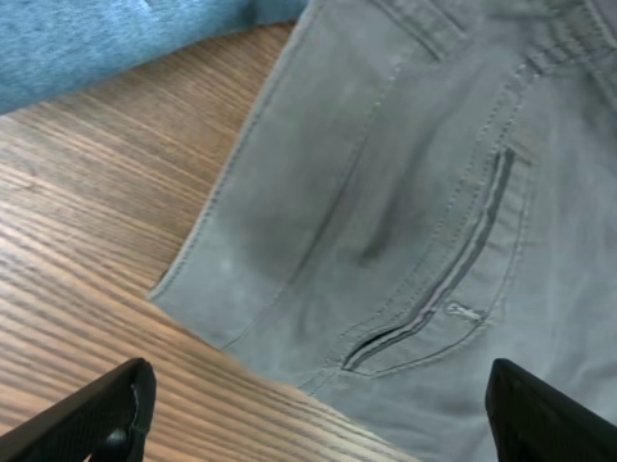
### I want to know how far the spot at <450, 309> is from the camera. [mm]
Around 232 millimetres.

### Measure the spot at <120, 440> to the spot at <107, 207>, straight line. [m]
Around 0.109 metres.

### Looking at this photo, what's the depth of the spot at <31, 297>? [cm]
Around 17.6 centimetres.

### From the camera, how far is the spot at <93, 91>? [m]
Around 0.155 metres.

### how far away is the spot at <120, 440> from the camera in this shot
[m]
Around 0.084 metres.

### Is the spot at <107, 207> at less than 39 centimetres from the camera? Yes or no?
Yes.

